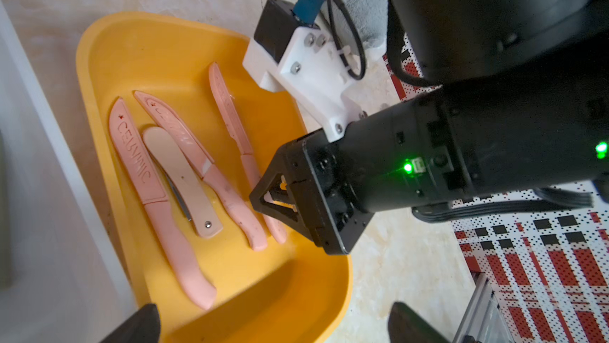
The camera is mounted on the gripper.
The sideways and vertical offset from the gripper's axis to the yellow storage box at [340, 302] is 0.057 m right and 0.083 m down.
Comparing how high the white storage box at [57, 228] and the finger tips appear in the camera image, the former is higher.
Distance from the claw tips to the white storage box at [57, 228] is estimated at 0.150 m.
